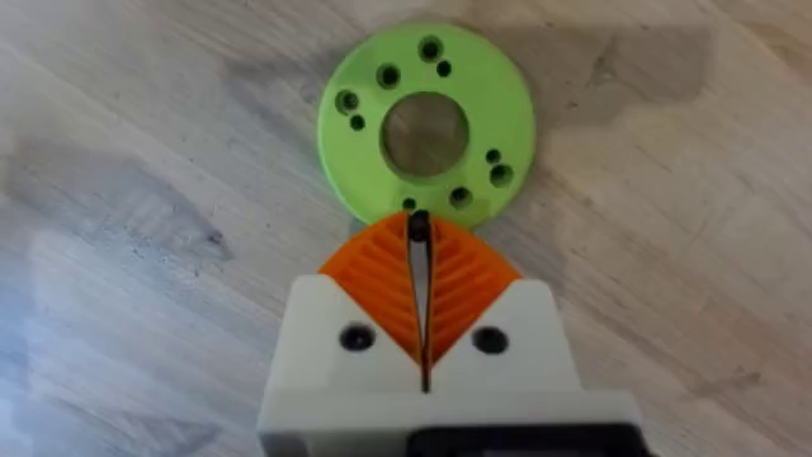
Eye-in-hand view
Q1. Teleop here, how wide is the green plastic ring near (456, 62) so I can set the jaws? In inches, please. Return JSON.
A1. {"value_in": 3.3}

